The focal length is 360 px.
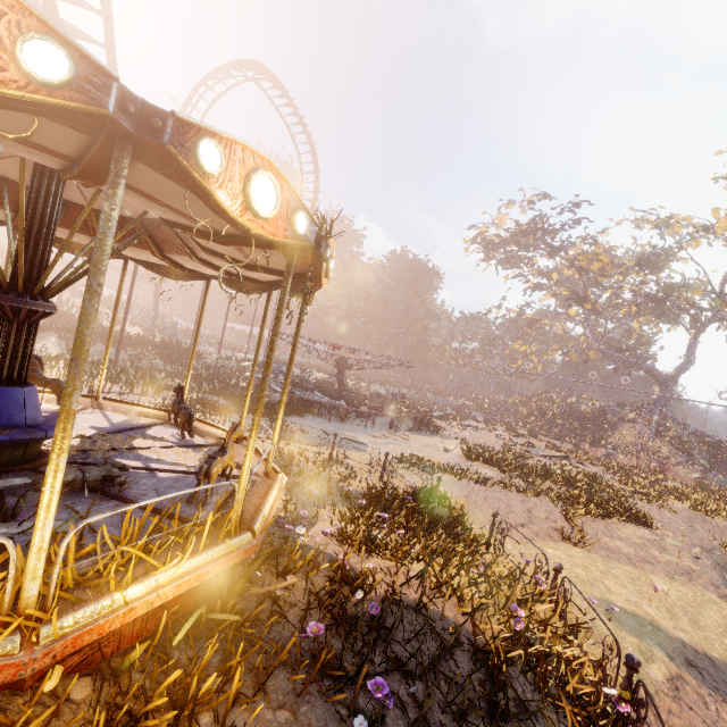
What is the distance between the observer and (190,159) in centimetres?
258

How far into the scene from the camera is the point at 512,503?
1195cm

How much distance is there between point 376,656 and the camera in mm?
4137

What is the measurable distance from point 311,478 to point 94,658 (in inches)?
300

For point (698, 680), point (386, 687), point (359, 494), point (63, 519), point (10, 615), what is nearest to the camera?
point (10, 615)

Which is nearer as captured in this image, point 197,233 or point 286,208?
point 286,208

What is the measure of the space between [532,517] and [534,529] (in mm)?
1063

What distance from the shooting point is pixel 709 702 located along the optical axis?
213 inches

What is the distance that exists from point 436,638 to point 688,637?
602 centimetres

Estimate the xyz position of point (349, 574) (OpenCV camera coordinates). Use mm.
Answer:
(-203, 3018, 5207)

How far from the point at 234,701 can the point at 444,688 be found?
6.92 ft

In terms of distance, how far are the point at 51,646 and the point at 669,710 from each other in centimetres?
738

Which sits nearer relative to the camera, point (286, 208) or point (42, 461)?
point (286, 208)

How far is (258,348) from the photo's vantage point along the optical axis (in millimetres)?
7711

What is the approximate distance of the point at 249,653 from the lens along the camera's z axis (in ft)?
12.0

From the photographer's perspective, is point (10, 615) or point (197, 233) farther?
point (197, 233)

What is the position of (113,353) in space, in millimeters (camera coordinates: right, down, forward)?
(-16064, -619, 23312)

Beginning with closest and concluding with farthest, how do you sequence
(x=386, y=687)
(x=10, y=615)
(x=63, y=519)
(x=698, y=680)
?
(x=10, y=615), (x=386, y=687), (x=63, y=519), (x=698, y=680)

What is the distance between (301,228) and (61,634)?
3.74 m

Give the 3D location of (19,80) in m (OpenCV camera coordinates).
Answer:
(-1.85, -1.53, 1.96)

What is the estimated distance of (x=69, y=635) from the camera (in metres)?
2.50

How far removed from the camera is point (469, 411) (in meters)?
45.2

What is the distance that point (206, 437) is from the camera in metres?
7.77
